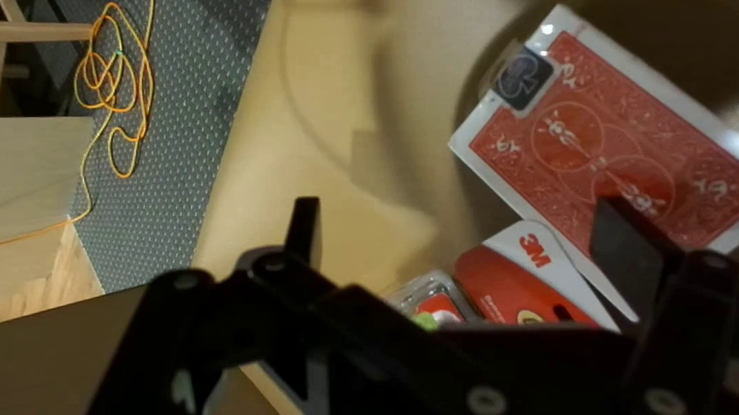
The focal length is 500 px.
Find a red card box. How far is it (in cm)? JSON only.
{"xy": [610, 141], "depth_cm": 17.0}
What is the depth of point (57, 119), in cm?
150.8
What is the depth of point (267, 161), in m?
0.341
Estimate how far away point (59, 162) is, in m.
1.621
